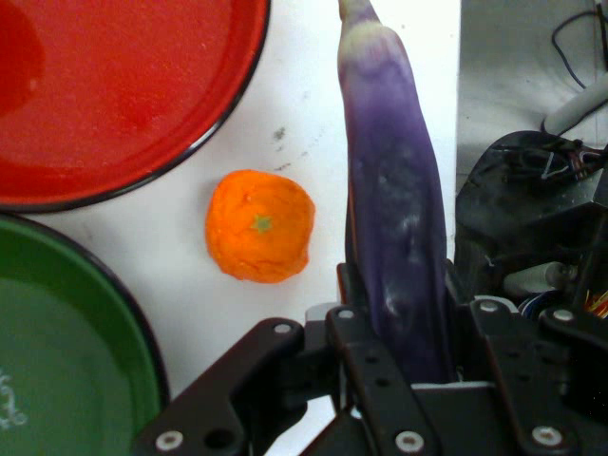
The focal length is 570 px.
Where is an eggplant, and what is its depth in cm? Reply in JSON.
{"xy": [395, 222], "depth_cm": 17.1}
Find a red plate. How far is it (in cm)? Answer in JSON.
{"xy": [117, 87], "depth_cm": 34.4}
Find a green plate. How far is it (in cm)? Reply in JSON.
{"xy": [83, 384], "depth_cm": 30.0}
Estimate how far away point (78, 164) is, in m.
0.328
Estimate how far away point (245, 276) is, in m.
0.295
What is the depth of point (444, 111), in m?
0.359
